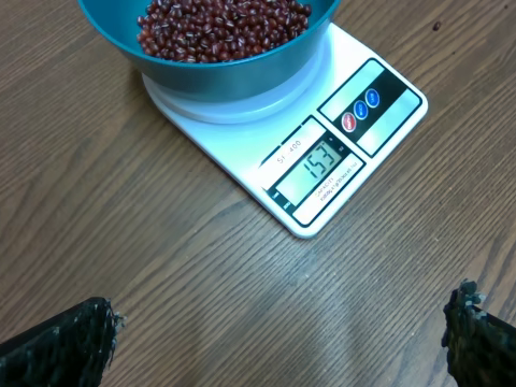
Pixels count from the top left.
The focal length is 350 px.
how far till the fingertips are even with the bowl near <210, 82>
13.8 centimetres
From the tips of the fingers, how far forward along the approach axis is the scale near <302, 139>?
17.8 centimetres
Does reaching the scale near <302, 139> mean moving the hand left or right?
right
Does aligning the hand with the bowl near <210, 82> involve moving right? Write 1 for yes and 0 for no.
0
